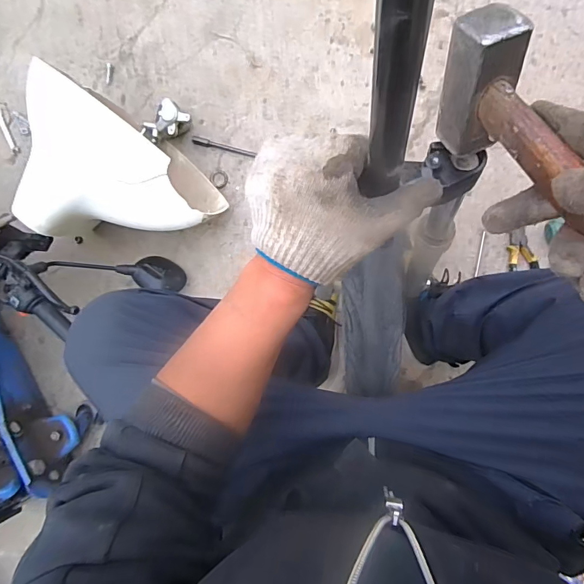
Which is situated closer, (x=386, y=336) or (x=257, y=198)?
(x=257, y=198)

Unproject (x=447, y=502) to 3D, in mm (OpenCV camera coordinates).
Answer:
(138, 186, 363)

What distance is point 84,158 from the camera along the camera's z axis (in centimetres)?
83.5

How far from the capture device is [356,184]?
1.052 feet

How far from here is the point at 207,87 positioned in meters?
0.997

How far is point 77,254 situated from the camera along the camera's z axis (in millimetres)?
1048

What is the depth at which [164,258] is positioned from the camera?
995mm

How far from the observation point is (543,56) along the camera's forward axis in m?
0.896

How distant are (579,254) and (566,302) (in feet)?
0.876

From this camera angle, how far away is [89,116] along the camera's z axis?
82.2 cm

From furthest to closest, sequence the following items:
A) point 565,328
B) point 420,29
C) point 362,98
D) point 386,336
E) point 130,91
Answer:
point 130,91, point 362,98, point 386,336, point 565,328, point 420,29

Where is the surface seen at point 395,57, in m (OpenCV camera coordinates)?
(0.051, -0.114, 0.212)

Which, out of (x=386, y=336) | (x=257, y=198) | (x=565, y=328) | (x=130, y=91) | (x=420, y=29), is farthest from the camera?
(x=130, y=91)

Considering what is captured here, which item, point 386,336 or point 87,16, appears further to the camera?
point 87,16

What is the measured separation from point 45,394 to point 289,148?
99.2 centimetres

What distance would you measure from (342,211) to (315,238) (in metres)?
0.027

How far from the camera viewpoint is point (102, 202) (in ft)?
2.804

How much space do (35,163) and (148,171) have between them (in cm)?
21.9

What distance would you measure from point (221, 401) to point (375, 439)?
20.0cm

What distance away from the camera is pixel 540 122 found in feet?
0.886

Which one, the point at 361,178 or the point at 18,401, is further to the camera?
the point at 18,401

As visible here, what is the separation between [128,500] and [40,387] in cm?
91.8

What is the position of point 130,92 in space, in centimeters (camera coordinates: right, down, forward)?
(-36.7, -45.7, 103.8)
